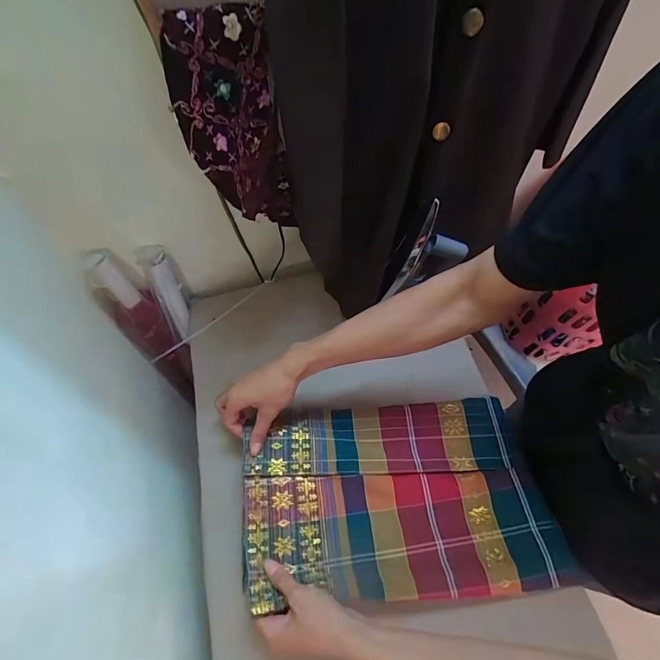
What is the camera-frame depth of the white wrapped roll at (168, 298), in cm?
65.2
